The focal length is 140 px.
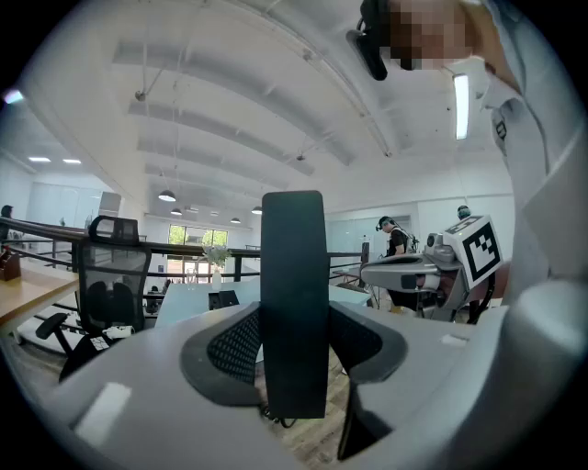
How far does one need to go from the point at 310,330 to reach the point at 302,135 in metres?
3.789

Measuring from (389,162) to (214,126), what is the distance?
4.426 metres

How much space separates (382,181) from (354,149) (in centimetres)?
111.3

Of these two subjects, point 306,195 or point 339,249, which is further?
point 339,249

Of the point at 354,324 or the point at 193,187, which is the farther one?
the point at 193,187

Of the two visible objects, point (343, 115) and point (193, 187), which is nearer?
point (343, 115)

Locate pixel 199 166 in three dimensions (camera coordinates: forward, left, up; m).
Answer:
(3.996, 3.260, 2.335)

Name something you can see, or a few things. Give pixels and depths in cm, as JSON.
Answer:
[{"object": "handset", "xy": [294, 313], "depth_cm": 8.9}]

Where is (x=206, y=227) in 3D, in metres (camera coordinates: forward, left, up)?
(6.110, 4.270, 0.311)

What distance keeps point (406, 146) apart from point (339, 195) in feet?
7.036

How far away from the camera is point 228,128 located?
2823 mm

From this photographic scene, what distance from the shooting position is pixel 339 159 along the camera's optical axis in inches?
133.23

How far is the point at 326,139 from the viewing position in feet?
9.491

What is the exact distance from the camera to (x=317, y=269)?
0.087 meters

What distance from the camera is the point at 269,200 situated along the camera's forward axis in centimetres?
9.9

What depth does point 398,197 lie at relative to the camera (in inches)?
103.29

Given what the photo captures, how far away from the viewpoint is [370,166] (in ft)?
10.588

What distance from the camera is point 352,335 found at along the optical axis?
0.063m
